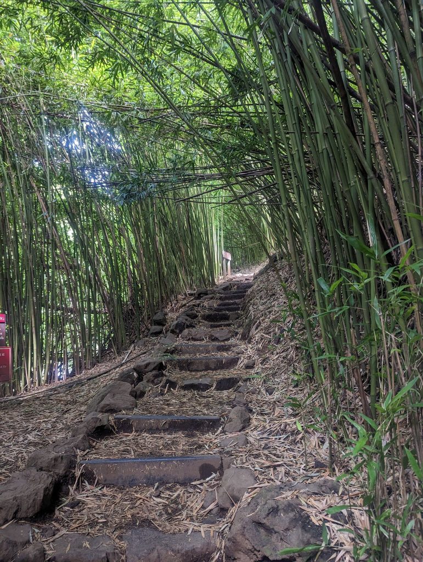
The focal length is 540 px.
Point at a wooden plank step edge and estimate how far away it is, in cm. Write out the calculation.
Location: (152, 469)
Edge pixels: (85, 472), (220, 466)
Size in pixels = sqrt((220 - 85)^2 + (472 - 466)^2) = 135 px
Actual size ≈ 92.3 cm
Distance from the camera = focal length * actual size / size in pixels = 540 * 92.3 / 135 = 369.2 cm
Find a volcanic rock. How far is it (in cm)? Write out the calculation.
Location: (52, 462)
Edge pixels: (28, 459), (74, 465)
Size in pixels = sqrt((74 - 28)^2 + (465 - 459)^2) = 46 px
Actual size ≈ 31.8 cm
Distance from the camera = focal length * actual size / size in pixels = 540 * 31.8 / 46 = 373.3 cm
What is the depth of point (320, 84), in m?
2.95
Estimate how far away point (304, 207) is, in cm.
329.4
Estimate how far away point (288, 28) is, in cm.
305.5
